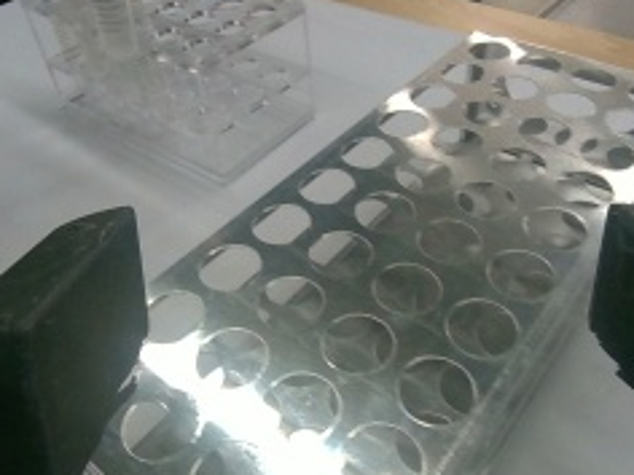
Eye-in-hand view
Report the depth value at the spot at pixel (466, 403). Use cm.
14.0cm
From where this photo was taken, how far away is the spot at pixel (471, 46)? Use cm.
26.6cm
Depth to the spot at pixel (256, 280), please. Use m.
0.173m
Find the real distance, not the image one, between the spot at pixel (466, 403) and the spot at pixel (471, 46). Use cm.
18.2cm
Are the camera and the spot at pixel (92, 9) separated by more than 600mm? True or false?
false
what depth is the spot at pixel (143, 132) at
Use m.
0.352m
